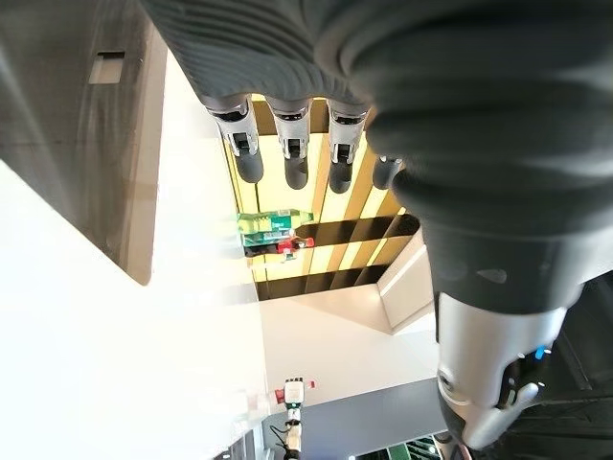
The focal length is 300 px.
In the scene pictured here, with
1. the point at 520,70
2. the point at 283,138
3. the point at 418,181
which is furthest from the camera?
the point at 283,138

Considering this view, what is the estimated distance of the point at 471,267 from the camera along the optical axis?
71mm

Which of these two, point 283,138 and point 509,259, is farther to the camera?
point 283,138

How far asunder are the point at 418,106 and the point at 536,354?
0.258 feet

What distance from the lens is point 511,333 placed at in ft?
0.264

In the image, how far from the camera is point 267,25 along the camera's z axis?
0.219 ft

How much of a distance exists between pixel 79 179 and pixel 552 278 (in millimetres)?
216

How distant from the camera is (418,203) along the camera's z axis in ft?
0.228

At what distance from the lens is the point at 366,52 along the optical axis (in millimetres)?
56

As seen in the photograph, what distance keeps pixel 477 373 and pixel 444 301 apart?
3.2 cm

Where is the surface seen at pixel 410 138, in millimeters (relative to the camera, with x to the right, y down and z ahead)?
(20, -22, 61)

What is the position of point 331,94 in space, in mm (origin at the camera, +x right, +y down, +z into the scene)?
(6, -47, 92)

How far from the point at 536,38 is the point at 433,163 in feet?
0.078

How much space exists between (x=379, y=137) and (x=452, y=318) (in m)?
0.058

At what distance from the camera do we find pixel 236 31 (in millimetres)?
70

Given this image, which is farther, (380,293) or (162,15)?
(380,293)

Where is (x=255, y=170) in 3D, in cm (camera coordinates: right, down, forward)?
(-3.4, -4.5, 17.4)

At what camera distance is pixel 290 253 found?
0.980 metres

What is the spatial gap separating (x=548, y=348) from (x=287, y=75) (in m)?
0.107

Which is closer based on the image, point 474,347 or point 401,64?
point 401,64

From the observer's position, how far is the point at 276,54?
75 millimetres

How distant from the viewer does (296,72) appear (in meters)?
0.081

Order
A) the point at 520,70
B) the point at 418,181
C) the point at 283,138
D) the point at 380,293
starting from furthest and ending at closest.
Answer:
the point at 380,293, the point at 283,138, the point at 418,181, the point at 520,70
